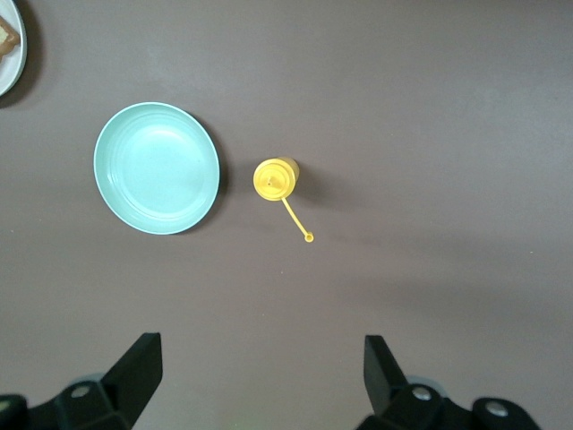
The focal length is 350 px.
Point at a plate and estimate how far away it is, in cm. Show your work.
Pixel: (156, 160)
Opposite edges: (156, 102), (156, 233)
Apparent size = 233 - 102 = 131 px
True size ~ 19.8 cm
Depth = focal length * true size / apparent size = 350 * 19.8 / 131 = 52.9 cm
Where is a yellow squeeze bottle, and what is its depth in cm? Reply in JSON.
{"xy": [275, 176], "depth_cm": 38.0}
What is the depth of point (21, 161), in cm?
56.9
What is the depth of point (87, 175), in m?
0.562
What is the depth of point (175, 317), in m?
0.600
